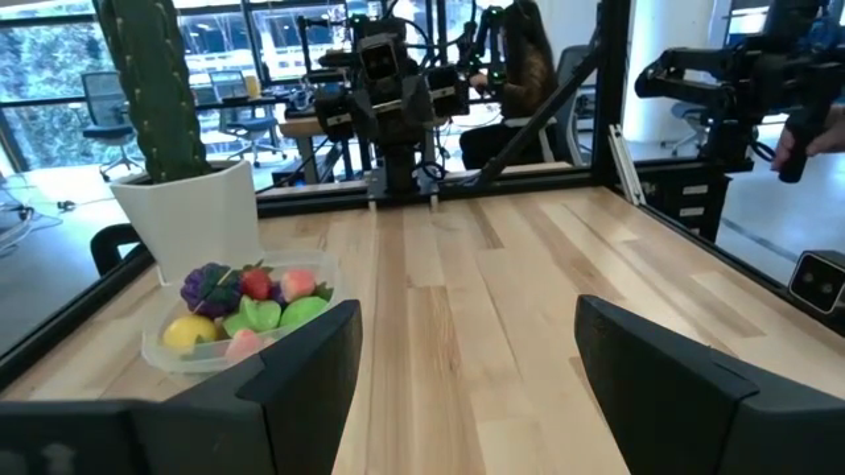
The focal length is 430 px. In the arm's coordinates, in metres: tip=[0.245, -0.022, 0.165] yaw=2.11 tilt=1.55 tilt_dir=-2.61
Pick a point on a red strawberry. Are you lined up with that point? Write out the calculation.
Red strawberry: pixel (256, 284)
Where the gripper would land if lowered straight down: below the image
Offset right in the image ≈ -0.181 m
Offset up in the image ≈ 0.274 m
Image right, in the arm's axes = (cos(yaw), sin(yaw)) = (cos(2.11), sin(2.11)) = (-0.513, 0.858)
Image up, in the arm's axes = (-sin(yaw), cos(yaw)) = (-0.858, -0.513)
Move = offset right * image right + offset up * image up = -0.181 * (-0.513, 0.858) + 0.274 * (-0.858, -0.513) = (-0.142, -0.296) m
New position = tip + move = (0.245, -0.022) + (-0.142, -0.296) = (0.103, -0.318) m
Distance to move = sqrt((-0.142)^2 + (-0.296)^2) = 0.328 m
Lined up (within 0.02 m)? 0.328 >= 0.02, so no
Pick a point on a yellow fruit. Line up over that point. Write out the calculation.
Yellow fruit: pixel (192, 330)
Where the gripper would land if lowered straight down: below the image
Offset right in the image ≈ -0.219 m
Offset up in the image ≈ 0.218 m
Image right, in the arm's axes = (cos(yaw), sin(yaw)) = (cos(2.11), sin(2.11)) = (-0.513, 0.858)
Image up, in the arm's axes = (-sin(yaw), cos(yaw)) = (-0.858, -0.513)
Move = offset right * image right + offset up * image up = -0.219 * (-0.513, 0.858) + 0.218 * (-0.858, -0.513) = (-0.075, -0.300) m
New position = tip + move = (0.245, -0.022) + (-0.075, -0.300) = (0.170, -0.322) m
Distance to move = sqrt((-0.075)^2 + (-0.300)^2) = 0.309 m
Lined up before moving (within 0.02 m)? 0.309 >= 0.02, so no
